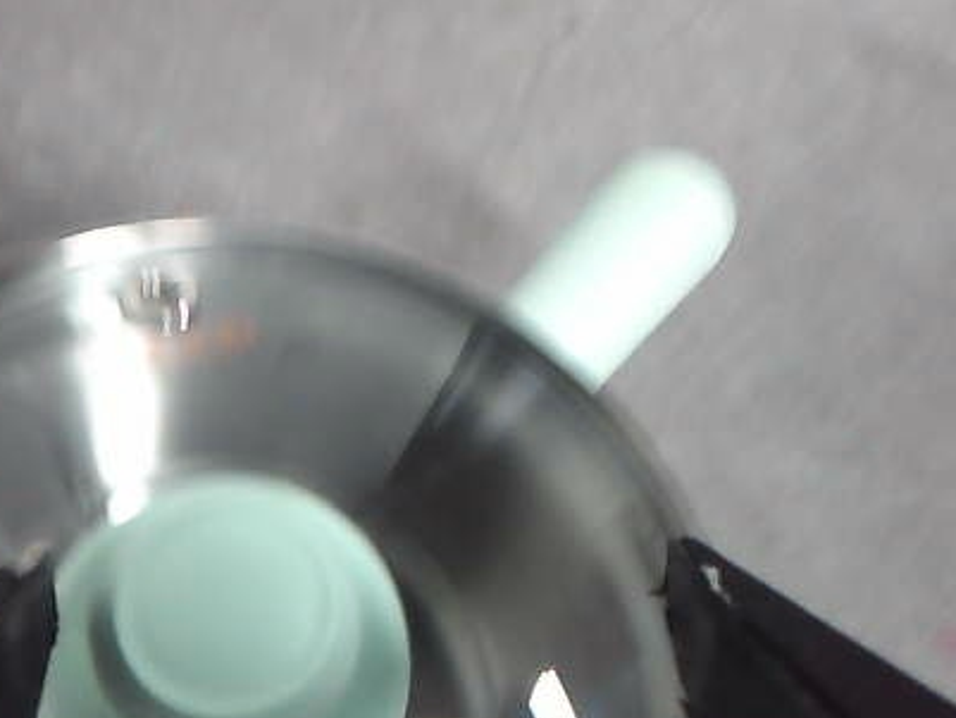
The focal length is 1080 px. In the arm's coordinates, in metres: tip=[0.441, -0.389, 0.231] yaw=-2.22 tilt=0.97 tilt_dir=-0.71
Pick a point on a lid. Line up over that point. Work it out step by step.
Lid: at (67, 394)
Going straight down, the gripper lands at: (365, 605)
Error right in the picture ≈ -0.048 m
Error up in the picture ≈ 0.052 m
Picture right, in the arm's axes = (cos(yaw), sin(yaw)) = (cos(-2.22), sin(-2.22)) = (-0.605, -0.797)
Picture up, in the arm's axes = (-sin(yaw), cos(yaw)) = (0.797, -0.605)
Move = error right * picture right + error up * picture up = -0.048 * (-0.605, -0.797) + 0.052 * (0.797, -0.605) = (0.070, 0.007) m
Target = tip + move = (0.441, -0.389) + (0.070, 0.007) = (0.511, -0.382) m
Length of the move = sqrt(0.070^2 + 0.007^2) = 0.070 m
Already lined up (within 0.02 m)? 0.070 >= 0.02, so no
